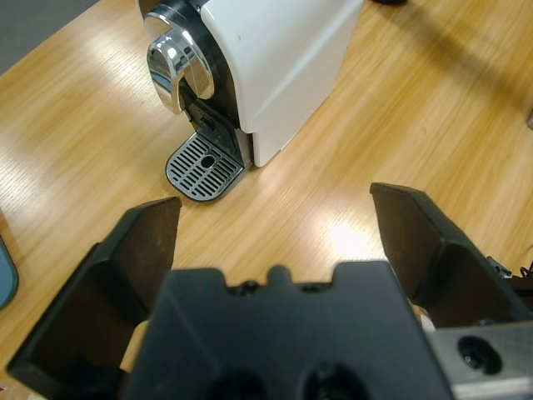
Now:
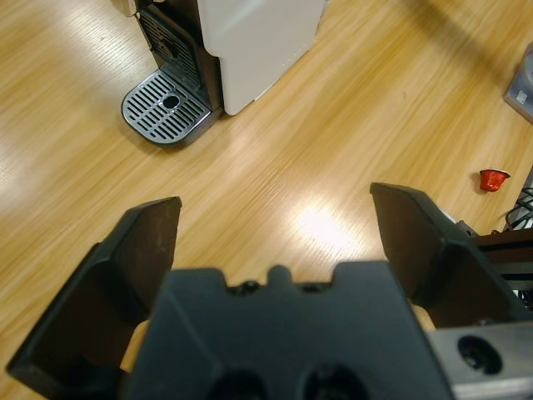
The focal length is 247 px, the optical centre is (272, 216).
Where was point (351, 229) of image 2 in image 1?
hidden
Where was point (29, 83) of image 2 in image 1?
[82, 148]
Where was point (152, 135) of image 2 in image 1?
[193, 193]
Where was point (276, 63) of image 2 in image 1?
[299, 117]
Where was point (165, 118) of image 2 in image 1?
[203, 177]
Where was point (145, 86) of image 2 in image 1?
[184, 149]
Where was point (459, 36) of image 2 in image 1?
[476, 65]
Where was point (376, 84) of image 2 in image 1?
[396, 123]
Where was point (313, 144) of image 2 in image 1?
[337, 187]
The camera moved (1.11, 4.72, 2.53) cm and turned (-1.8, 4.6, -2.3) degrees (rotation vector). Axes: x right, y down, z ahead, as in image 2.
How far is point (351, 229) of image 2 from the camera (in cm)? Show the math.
Match in image 1: hidden, so can't triangulate
Estimated depth ≈ 31.4 cm
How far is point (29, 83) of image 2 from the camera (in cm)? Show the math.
Match in image 1: (82, 148)
Lens distortion: too large to triangulate
Estimated depth ≈ 29.4 cm
